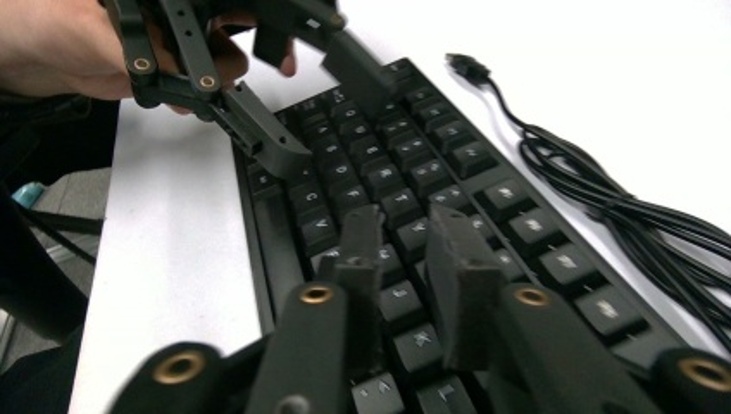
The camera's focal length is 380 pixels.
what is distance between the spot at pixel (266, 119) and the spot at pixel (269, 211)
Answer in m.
0.05 metres
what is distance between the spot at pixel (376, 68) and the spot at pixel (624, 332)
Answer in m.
0.15 metres
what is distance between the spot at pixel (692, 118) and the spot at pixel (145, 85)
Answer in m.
0.26 metres
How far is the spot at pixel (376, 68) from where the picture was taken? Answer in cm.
18 centimetres
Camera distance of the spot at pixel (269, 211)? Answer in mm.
187 millimetres
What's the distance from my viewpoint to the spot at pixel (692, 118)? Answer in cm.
19 centimetres
